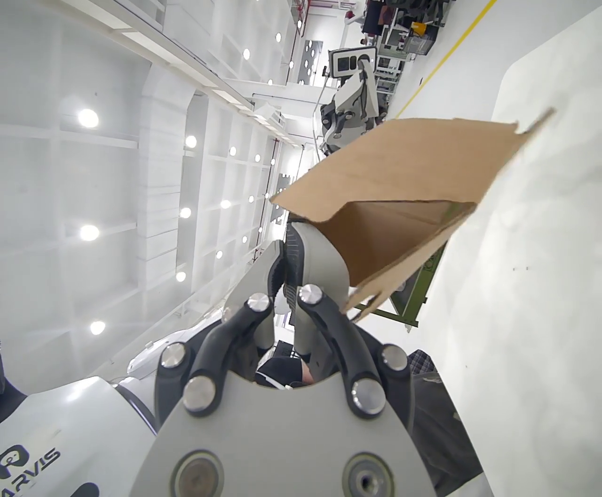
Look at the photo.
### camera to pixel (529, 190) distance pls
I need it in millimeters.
291 mm

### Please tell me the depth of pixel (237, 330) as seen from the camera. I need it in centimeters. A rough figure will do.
8 cm

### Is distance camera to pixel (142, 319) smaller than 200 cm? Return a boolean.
false

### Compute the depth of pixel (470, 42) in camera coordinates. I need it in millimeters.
1906 mm

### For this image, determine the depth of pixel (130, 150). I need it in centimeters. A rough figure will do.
351 cm

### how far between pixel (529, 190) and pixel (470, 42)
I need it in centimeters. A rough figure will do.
280 cm

